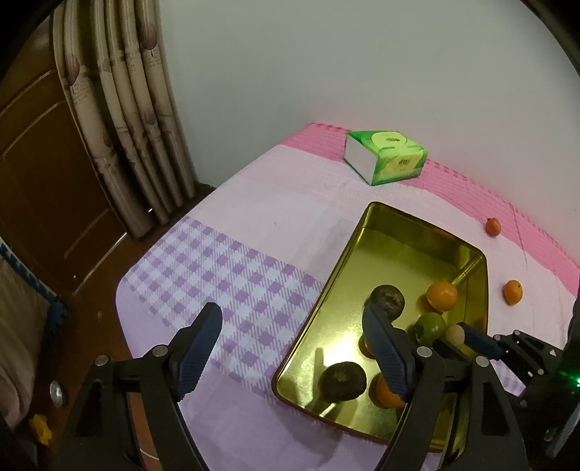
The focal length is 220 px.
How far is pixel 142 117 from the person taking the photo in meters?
0.646

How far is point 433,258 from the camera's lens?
25.9 cm

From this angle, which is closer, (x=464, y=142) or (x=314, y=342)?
(x=314, y=342)

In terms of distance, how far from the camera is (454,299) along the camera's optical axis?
0.196m

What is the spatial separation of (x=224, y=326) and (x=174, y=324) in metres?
0.059

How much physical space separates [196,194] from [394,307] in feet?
3.794

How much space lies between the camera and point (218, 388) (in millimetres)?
173

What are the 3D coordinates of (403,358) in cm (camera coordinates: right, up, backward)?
(4.1, -4.1, -6.7)

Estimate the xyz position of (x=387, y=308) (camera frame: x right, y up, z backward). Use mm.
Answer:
(95, -61, -200)

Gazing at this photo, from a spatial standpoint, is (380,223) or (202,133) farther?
(202,133)

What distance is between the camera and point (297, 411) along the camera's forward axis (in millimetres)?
162

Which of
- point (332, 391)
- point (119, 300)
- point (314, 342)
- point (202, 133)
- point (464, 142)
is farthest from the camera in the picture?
point (202, 133)

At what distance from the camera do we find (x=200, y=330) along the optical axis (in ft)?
0.280

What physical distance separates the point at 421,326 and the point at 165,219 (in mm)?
1146

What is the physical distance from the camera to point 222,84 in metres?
0.571

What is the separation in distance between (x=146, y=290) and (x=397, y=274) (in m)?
0.312

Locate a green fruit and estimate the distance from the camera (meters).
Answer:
(430, 328), 0.176 meters

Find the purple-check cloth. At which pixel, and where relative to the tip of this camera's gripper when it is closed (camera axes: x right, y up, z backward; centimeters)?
[232, 275], offset (-6.8, 0.0, -12.0)

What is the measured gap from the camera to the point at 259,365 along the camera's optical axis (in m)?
0.189
